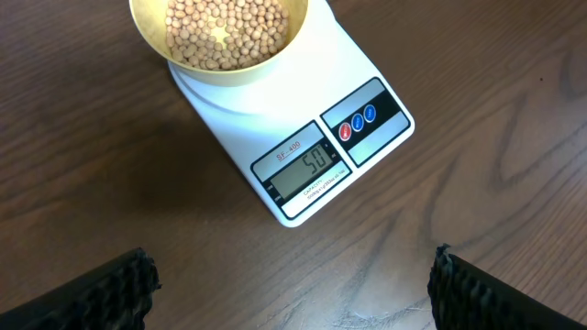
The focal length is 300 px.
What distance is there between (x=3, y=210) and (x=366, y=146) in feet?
0.96

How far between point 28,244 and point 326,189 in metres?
0.23

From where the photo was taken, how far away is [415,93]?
0.29m

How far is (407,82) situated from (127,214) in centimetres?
28.0

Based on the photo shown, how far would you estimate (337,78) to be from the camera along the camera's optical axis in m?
0.26

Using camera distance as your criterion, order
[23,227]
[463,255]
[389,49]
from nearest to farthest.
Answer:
[23,227] < [463,255] < [389,49]

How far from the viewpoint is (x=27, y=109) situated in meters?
0.25

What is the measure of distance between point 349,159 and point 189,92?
0.14m

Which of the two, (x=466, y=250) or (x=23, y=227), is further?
(x=466, y=250)

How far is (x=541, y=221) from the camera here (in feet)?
0.92

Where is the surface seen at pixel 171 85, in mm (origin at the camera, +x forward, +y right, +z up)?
(266, -112, 72)

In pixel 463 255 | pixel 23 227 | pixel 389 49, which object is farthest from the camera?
pixel 389 49

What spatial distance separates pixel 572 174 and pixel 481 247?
0.13 m

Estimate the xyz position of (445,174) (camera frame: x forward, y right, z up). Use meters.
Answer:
(0.279, 0.139, -0.008)

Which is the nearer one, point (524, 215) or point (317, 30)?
point (317, 30)

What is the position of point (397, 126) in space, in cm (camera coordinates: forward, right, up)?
(26.5, 9.0, 3.5)

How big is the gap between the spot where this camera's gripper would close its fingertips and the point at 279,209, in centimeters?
13.9

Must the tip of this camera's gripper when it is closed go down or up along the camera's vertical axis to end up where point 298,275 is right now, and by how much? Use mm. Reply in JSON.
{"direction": "down", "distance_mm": 56}

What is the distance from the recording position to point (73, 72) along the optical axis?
0.844ft

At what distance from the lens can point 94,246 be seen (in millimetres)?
229

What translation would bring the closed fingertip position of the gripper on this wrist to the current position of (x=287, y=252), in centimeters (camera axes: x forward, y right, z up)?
(15.1, -0.7, -3.8)

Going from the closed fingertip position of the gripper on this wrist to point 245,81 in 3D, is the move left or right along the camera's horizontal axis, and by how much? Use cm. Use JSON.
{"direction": "left", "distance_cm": 3.5}

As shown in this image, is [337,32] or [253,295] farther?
[337,32]

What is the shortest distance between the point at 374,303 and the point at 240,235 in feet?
0.41

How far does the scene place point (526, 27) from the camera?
1.088ft

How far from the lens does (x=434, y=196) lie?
10.74 inches

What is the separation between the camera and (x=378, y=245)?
0.842ft
